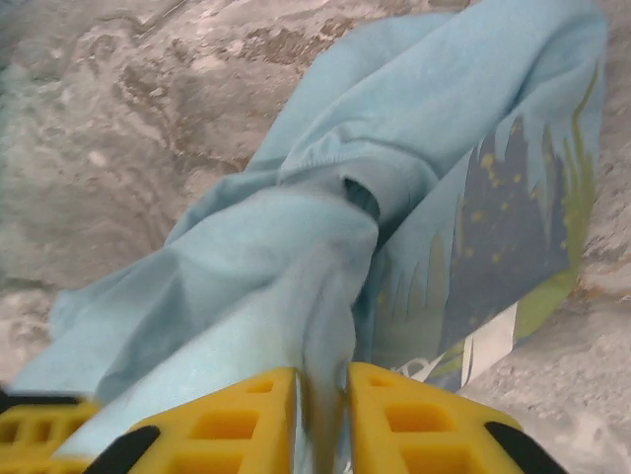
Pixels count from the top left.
camera to the surface at (92, 227) distance pls
Report lengths in cm. 37.1
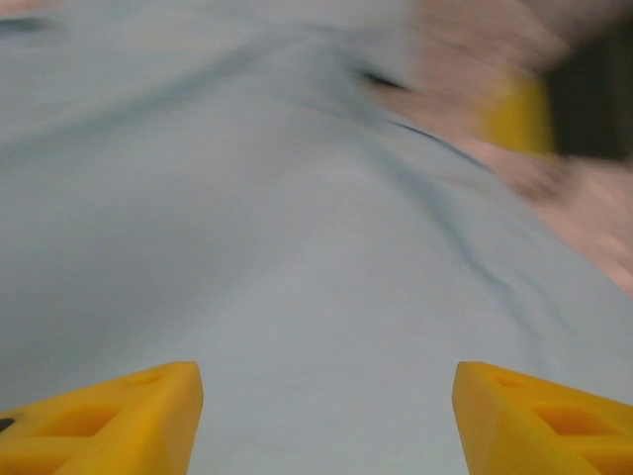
camera to the surface at (448, 381) distance pls
Report lengths in cm. 26.5
